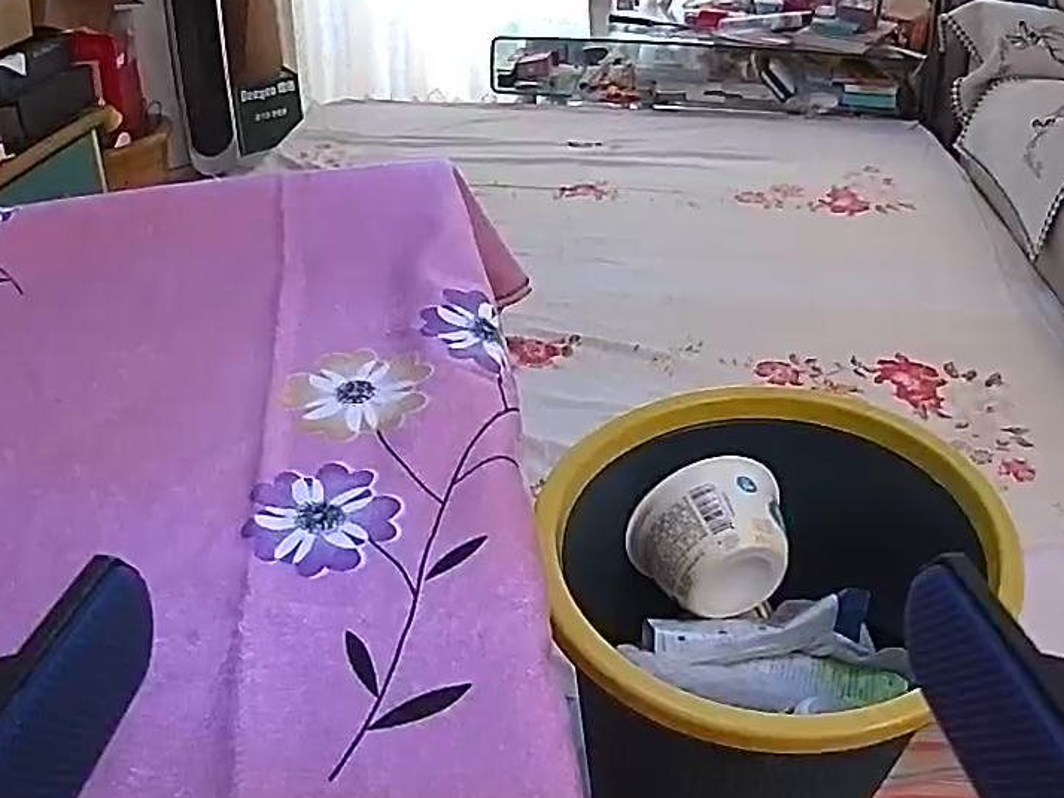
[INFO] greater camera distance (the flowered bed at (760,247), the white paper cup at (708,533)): The flowered bed.
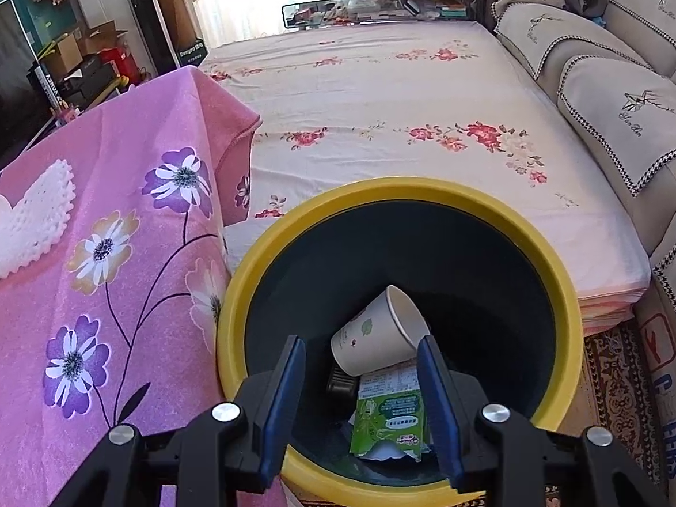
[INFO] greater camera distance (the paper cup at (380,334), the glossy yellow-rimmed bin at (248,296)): The paper cup.
